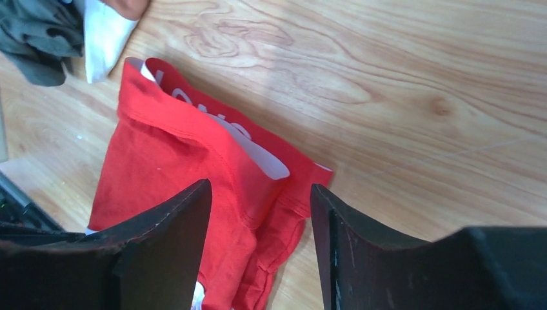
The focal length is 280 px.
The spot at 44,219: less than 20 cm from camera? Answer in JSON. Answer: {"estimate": false}
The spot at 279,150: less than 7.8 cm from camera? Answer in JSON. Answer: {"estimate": false}
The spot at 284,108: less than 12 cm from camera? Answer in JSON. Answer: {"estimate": false}
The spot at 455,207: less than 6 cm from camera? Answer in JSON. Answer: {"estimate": false}
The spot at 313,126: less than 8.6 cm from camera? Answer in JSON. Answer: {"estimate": false}
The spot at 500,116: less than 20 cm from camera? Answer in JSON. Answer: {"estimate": true}
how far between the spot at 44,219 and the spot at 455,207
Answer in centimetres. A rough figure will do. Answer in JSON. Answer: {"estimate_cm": 62}
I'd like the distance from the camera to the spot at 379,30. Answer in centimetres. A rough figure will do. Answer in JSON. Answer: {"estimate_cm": 13}
